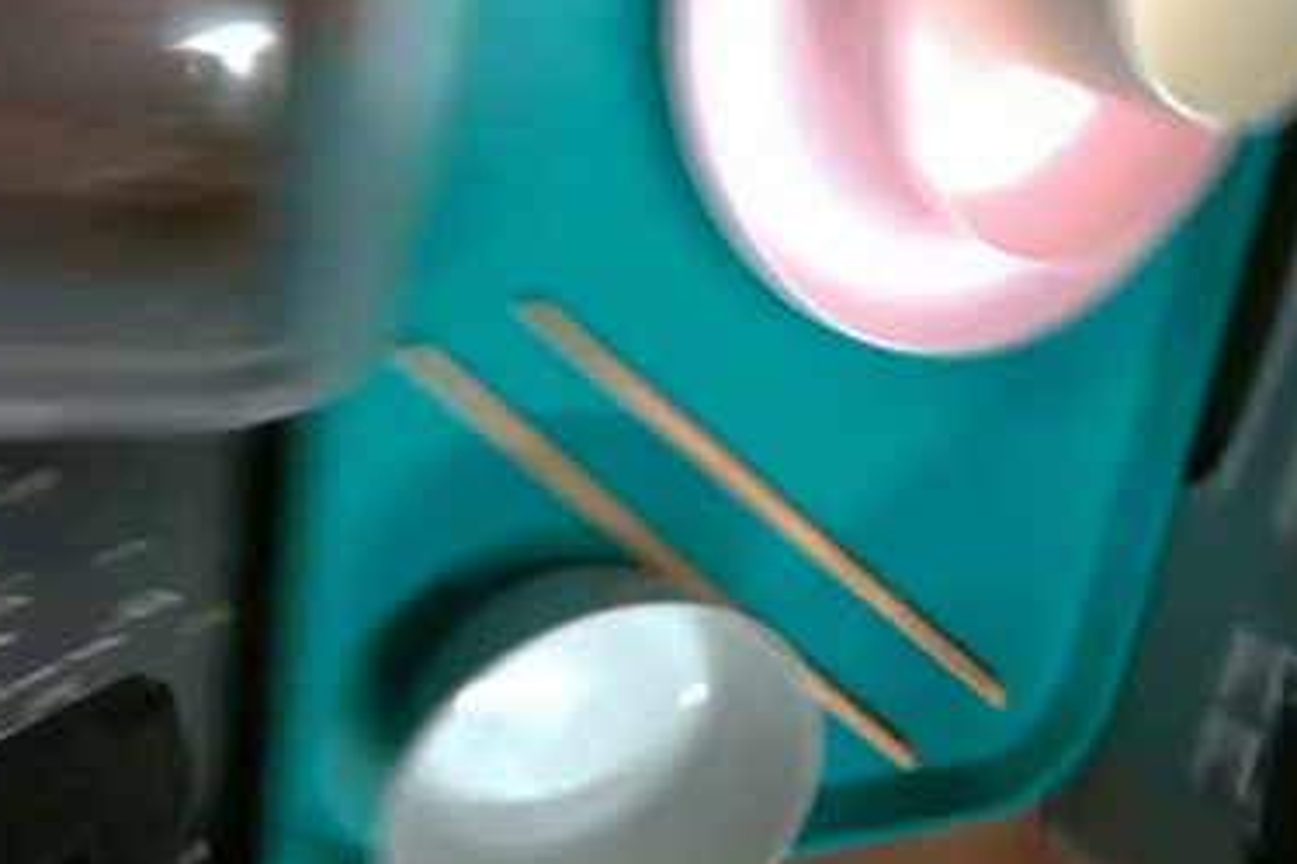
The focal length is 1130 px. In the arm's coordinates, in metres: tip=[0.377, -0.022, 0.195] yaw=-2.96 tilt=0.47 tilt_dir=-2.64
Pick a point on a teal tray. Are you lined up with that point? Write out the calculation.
Teal tray: pixel (986, 470)
Going straight down, the gripper lands at: (361, 244)
Offset right in the picture ≈ 0.196 m
Offset up in the picture ≈ -0.097 m
Picture right, in the arm's axes = (cos(yaw), sin(yaw)) = (cos(-2.96), sin(-2.96)) = (-0.984, -0.181)
Picture up, in the arm's axes = (-sin(yaw), cos(yaw)) = (0.181, -0.984)
Move = offset right × picture right + offset up × picture up = 0.196 × (-0.984, -0.181) + (-0.097) × (0.181, -0.984) = (-0.210, 0.060) m
Target = tip + move = (0.377, -0.022) + (-0.210, 0.060) = (0.167, 0.038) m
Length of the move = √((-0.210)² + 0.060²) = 0.218 m
Lined up (within 0.02 m)? 0.218 ≥ 0.02, so no
